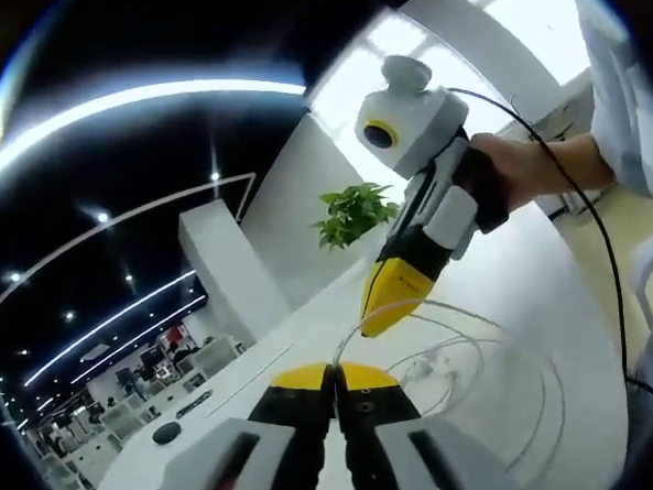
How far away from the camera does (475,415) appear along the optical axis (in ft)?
0.274

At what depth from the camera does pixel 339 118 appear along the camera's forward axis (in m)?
2.501

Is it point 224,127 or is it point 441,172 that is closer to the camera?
point 441,172

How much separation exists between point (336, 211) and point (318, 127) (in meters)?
2.176

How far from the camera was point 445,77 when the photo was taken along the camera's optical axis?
5.376ft

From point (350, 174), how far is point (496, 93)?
6.268 ft

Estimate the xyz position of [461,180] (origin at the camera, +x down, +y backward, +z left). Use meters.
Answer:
(-0.038, -0.115, -0.078)

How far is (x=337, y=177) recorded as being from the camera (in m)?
2.767

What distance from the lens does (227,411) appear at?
313mm

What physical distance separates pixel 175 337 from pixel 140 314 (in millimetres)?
1334

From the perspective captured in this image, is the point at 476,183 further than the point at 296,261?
No

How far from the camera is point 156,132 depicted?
1.684 metres

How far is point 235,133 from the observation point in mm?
2497

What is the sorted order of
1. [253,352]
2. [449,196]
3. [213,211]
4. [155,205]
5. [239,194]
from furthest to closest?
[239,194]
[213,211]
[155,205]
[253,352]
[449,196]

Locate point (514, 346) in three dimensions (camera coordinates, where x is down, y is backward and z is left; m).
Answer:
(0.067, -0.108, -0.128)

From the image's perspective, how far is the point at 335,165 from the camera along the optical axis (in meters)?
2.725

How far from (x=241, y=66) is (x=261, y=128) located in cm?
106.7

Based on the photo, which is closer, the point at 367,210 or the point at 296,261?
the point at 367,210

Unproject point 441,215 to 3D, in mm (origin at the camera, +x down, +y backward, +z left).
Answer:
(-16, -113, -61)

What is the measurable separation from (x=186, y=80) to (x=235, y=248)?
2136 mm

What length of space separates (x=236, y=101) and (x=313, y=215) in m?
1.811

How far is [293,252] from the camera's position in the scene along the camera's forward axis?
12.119 ft

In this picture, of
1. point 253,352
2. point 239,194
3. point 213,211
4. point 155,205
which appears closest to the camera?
point 253,352
